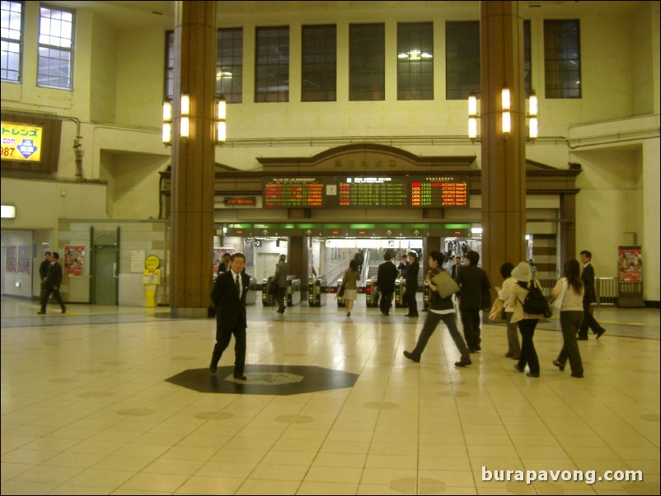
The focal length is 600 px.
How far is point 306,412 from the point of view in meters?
5.99

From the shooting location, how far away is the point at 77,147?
19859 millimetres

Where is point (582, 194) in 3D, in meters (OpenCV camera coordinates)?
(8.49, -1.82, 20.09)

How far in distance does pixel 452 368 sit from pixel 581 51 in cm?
1662

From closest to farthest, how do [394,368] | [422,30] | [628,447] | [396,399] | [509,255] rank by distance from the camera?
[628,447] → [396,399] → [394,368] → [509,255] → [422,30]

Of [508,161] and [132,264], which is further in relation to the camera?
[132,264]

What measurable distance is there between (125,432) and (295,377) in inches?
110

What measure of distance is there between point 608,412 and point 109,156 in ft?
63.4

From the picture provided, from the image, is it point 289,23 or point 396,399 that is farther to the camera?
point 289,23

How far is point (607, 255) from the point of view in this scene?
19.9 m

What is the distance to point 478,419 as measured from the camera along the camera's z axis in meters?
5.68

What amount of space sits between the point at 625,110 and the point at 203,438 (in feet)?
65.2

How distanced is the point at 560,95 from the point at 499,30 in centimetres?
905

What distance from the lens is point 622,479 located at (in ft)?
12.7

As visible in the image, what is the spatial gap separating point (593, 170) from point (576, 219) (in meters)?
1.78

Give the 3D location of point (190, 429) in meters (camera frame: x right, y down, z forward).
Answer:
(-1.26, 1.64, 5.37)

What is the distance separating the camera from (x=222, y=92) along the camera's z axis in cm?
2219

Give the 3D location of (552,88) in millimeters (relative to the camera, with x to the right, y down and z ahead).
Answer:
(7807, -5605, 20938)

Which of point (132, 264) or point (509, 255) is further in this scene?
point (132, 264)

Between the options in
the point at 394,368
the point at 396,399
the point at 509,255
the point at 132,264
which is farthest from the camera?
the point at 132,264

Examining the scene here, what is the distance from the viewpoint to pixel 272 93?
21.8 metres

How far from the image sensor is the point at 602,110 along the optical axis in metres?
20.5

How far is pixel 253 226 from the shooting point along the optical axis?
61.8ft
